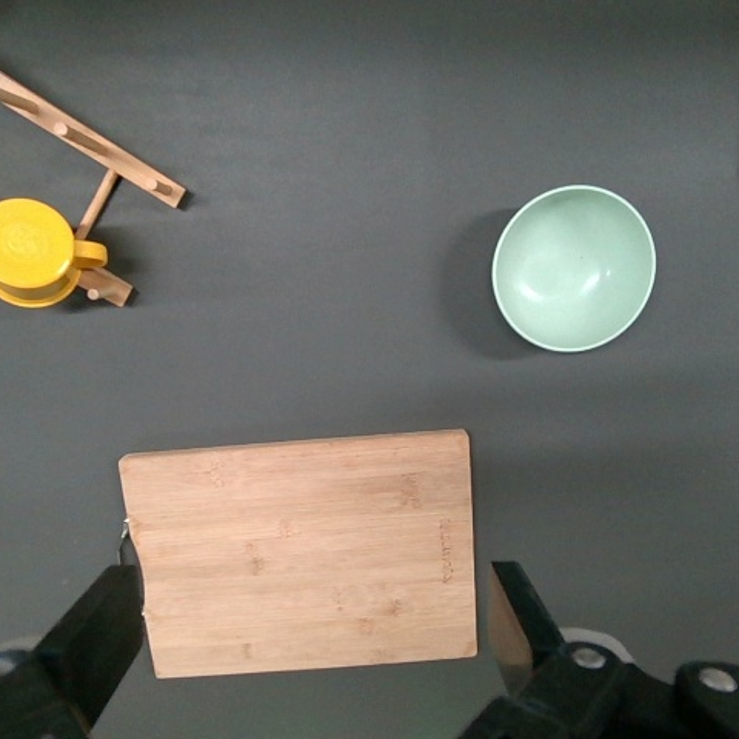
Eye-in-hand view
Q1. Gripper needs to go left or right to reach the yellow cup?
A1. left

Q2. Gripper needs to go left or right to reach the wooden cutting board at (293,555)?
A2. left

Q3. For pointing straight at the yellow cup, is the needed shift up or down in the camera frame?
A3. up

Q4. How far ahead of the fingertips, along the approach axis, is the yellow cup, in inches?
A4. 11.2 in

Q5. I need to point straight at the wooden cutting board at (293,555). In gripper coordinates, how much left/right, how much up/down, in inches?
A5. left: 2.0 in; down: 5.9 in

